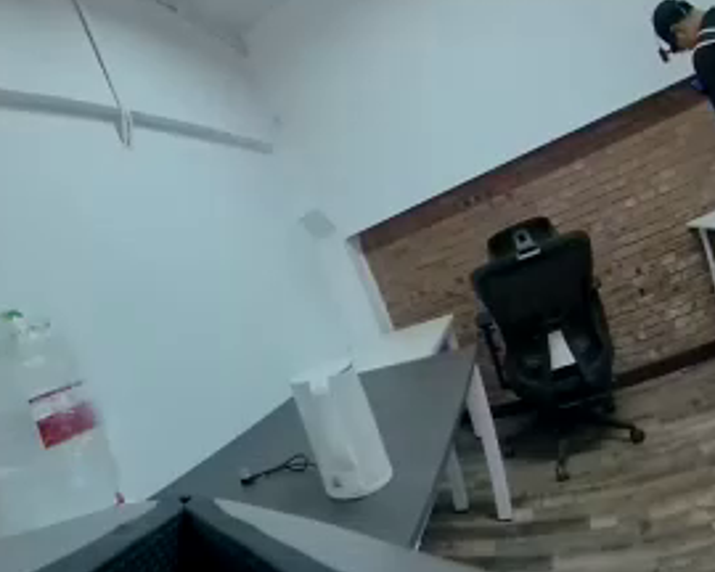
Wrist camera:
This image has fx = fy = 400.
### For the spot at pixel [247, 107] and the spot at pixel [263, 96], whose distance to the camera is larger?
spot at pixel [263, 96]

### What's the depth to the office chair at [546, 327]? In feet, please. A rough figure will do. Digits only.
6

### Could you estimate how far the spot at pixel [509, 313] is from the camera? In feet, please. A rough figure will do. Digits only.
6

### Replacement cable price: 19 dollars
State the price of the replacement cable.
The replacement cable costs 19 dollars.

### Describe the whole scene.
The tilted view shows a room with pale walls, a brick-patterned section and a wood-look floor. A white cylindrical object and a black cable rest on a grey tabletop, with a clear labelled bottle to the left and a black office chair beyond. A person in a dark cap is partly visible at the upper right.

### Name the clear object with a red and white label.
A plastic bottle

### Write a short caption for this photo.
A tilted view of a room with a grey table, a black office chair and a brick-patterned wall.

